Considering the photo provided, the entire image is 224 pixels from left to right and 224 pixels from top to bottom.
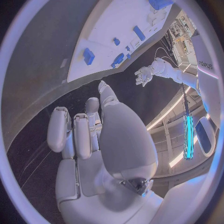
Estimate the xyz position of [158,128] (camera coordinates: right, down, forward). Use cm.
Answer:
(244.8, 66.3, 253.1)

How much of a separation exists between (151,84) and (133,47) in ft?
3.512

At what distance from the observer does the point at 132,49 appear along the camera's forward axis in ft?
0.964

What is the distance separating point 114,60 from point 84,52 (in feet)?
0.665

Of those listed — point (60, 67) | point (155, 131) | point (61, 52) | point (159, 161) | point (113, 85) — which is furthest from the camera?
point (155, 131)

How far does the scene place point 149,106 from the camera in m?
1.172

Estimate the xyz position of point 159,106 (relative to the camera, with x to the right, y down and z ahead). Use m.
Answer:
(1.099, -0.086, 1.138)

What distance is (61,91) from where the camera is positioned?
162mm

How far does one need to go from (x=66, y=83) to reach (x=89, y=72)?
8.5cm

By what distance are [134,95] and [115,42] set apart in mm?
1153

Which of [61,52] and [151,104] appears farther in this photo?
[151,104]

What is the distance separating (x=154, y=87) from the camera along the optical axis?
1.056m

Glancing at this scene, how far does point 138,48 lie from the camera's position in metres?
0.316

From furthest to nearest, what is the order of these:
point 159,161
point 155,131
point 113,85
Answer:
point 155,131, point 159,161, point 113,85

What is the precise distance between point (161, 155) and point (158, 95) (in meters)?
2.360

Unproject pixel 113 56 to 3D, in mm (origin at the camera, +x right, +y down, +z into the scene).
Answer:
(14, -187, 225)

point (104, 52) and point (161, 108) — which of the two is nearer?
point (104, 52)

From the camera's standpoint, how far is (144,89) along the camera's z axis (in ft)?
3.607

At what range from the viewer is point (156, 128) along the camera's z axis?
107.83 inches

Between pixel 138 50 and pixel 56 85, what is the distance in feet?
1.778

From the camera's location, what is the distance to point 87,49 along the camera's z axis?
104 millimetres

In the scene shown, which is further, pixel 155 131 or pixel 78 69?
pixel 155 131

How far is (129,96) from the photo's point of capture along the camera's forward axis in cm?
117.7
